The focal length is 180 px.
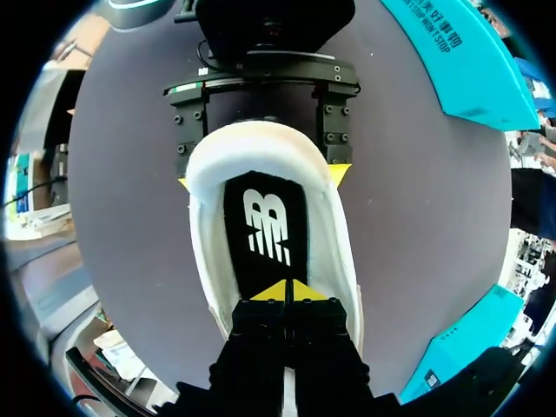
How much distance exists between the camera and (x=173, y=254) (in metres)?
0.17

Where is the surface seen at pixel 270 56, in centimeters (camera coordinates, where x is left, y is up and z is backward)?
(1.2, 9.5, -8.0)

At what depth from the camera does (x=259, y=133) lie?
0.150ft

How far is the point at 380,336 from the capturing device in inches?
7.97

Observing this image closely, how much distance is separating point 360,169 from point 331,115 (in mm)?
72

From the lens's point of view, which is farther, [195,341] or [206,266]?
[195,341]

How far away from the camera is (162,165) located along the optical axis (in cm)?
15.4

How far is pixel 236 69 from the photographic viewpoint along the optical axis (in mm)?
82

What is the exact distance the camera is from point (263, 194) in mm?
122

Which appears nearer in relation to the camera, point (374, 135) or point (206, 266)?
point (206, 266)

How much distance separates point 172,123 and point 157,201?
0.281 ft

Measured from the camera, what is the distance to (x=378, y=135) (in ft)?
0.52

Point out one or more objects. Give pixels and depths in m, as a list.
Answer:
- black insole (265,226): 0.127 m

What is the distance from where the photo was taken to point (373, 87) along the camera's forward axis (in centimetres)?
15.0

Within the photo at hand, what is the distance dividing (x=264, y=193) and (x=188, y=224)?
9.8 centimetres

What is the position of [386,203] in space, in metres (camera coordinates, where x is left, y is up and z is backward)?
(-0.099, 0.010, -0.171)

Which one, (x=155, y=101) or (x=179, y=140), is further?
(x=155, y=101)

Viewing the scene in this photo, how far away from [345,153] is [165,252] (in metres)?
0.20
